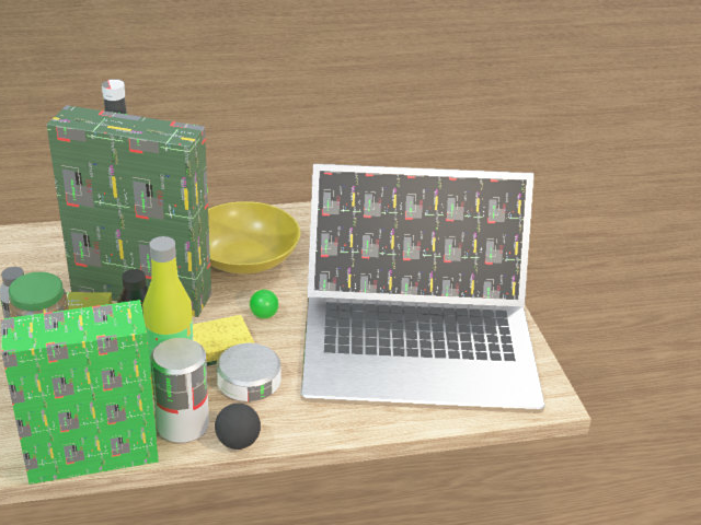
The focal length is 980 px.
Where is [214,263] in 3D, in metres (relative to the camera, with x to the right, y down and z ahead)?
(-0.203, 0.001, 1.448)

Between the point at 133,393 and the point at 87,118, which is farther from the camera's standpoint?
the point at 87,118

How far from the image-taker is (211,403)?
1.267 metres

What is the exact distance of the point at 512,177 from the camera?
1.425m

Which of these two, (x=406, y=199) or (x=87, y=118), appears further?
(x=406, y=199)

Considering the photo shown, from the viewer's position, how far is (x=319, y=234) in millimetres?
1429

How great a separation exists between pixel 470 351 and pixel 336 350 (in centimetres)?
18.5

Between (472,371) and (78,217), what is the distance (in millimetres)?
584

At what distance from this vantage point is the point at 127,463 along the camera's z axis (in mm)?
1164

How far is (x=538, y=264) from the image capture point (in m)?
2.875

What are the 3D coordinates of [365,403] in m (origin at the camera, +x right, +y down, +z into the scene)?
(0.019, 0.183, 1.275)

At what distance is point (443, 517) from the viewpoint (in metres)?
2.097

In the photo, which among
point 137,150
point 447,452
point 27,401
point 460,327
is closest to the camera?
point 27,401

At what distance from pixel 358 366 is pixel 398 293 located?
16.4 cm

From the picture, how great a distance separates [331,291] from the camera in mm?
1440

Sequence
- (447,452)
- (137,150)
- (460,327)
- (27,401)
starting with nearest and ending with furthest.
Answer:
(27,401), (137,150), (460,327), (447,452)

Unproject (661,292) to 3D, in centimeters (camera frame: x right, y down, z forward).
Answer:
(87.4, 8.5, 279.3)

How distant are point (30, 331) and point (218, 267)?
44.0 centimetres

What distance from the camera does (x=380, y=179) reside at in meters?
1.422

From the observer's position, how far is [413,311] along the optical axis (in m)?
1.424

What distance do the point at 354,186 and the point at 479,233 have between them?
0.195 metres

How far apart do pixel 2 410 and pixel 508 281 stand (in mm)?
726
